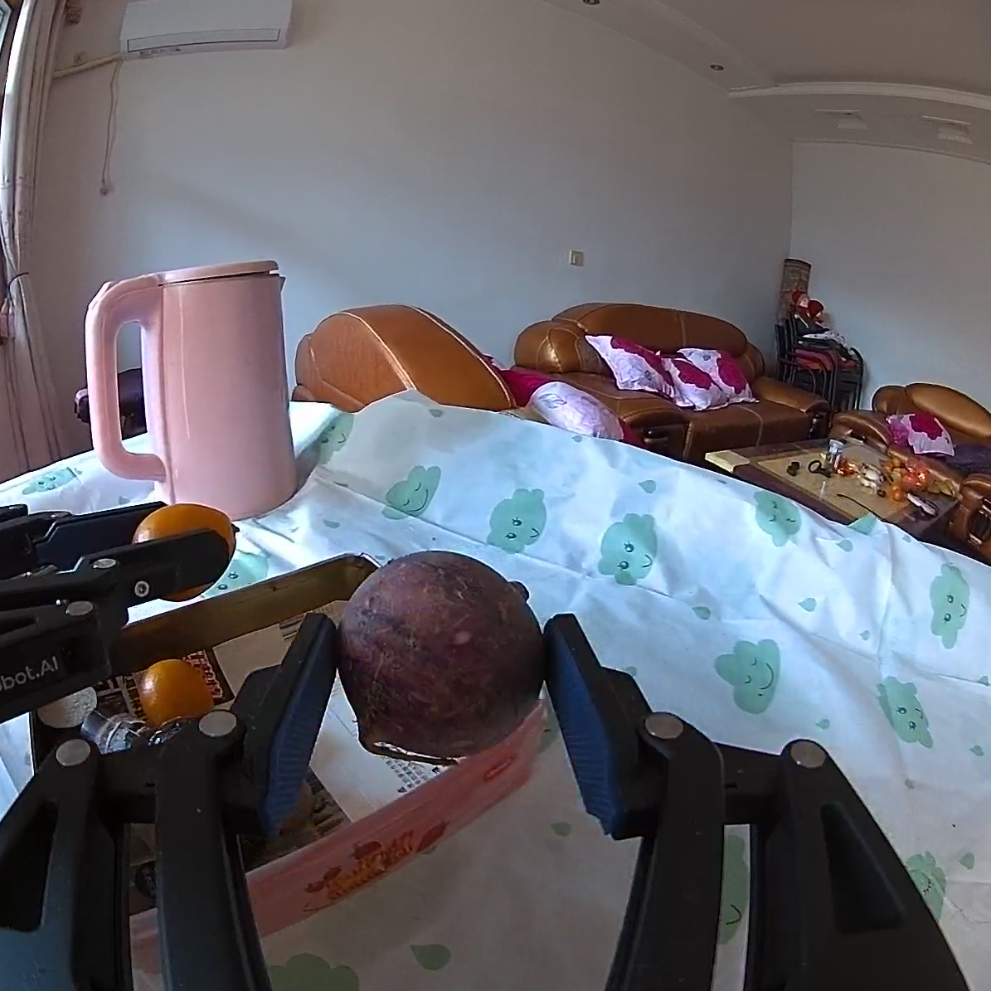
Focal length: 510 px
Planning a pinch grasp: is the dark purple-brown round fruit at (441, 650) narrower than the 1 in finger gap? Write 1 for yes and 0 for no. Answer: 0
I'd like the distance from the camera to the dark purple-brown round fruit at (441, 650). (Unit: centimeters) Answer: That's 9.6 cm.
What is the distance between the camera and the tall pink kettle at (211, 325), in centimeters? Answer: 35.5 cm, roughly.
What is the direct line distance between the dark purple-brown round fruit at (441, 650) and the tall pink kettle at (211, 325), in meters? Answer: I'd say 0.353 m.
